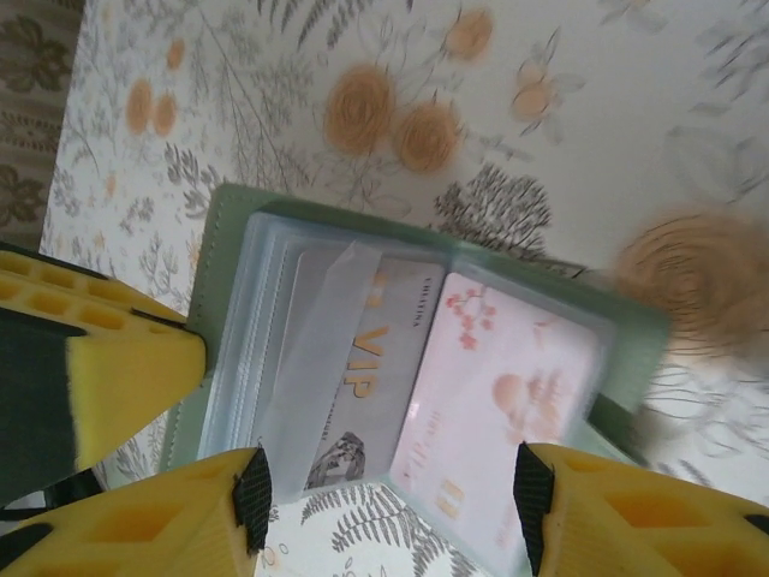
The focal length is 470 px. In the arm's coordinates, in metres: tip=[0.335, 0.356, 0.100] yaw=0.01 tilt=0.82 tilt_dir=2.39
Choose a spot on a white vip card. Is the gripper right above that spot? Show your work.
White vip card: at (362, 432)
Where the gripper would land: (521, 416)
Offset right in the picture ≈ -0.053 m
Offset up in the picture ≈ -0.008 m
Picture right, in the arm's axes = (cos(yaw), sin(yaw)) = (cos(0.01), sin(0.01)) = (1.000, 0.010)
Picture up, in the arm's axes = (-sin(yaw), cos(yaw)) = (-0.010, 1.000)
Move = offset right · picture right + offset up · picture up = -0.053 · (1.000, 0.010) + (-0.008) · (-0.010, 1.000) = (-0.053, -0.009) m
New position = tip + move = (0.335, 0.356) + (-0.053, -0.009) = (0.282, 0.347) m
Distance to move = √((-0.053)² + (-0.009)²) = 0.054 m
Lined up (within 0.02 m)? 0.054 ≥ 0.02, so no
